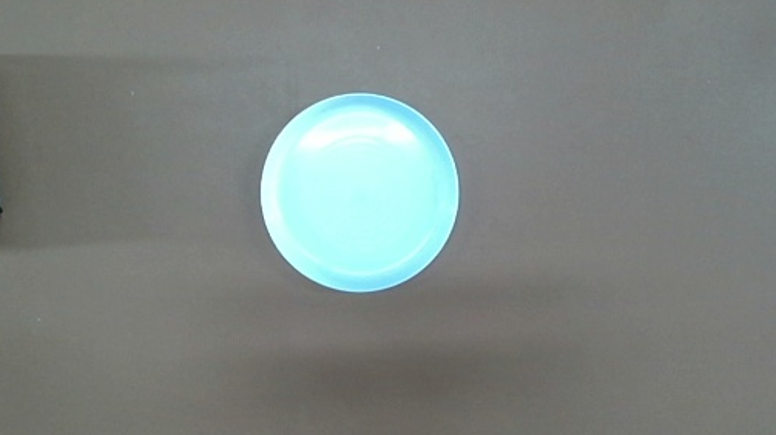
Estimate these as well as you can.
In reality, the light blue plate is 0.182 m wide.
